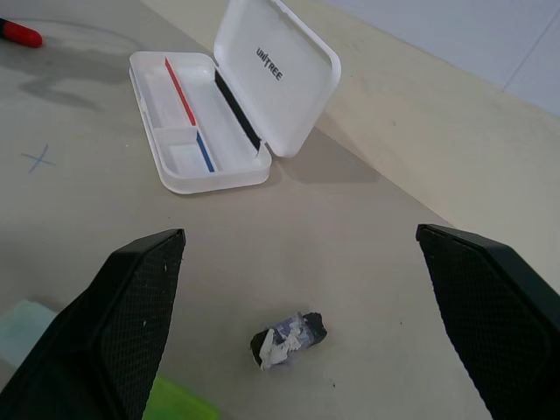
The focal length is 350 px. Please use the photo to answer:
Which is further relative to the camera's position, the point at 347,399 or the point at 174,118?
the point at 174,118

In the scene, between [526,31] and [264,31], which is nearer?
[264,31]

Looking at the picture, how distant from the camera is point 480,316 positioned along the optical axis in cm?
7.2

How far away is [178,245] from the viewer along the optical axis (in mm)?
98

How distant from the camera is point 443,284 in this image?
8.8 centimetres

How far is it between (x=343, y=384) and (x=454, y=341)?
0.403ft

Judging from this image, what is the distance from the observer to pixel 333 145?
1.150ft

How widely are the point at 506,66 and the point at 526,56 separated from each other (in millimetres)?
32

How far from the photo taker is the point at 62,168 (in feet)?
0.87

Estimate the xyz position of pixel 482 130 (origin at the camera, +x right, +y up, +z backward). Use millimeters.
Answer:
(265, 101, -438)

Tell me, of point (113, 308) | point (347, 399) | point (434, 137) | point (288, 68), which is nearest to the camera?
point (113, 308)

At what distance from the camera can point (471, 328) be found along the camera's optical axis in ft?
0.24

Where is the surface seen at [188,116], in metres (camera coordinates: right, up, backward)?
(-0.083, 0.088, -0.327)

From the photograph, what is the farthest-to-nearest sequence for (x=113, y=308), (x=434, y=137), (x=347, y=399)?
1. (x=434, y=137)
2. (x=347, y=399)
3. (x=113, y=308)

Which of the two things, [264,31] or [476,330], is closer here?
[476,330]

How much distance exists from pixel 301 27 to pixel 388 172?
0.505 ft

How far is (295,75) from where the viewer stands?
28.6 cm

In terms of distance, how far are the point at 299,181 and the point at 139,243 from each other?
224mm

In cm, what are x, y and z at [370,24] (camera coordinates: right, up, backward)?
(18.7, 36.5, -67.5)

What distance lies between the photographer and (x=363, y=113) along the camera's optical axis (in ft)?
1.36

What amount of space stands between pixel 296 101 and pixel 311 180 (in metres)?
0.07

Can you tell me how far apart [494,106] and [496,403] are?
0.55m

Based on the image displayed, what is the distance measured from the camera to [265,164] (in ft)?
0.96
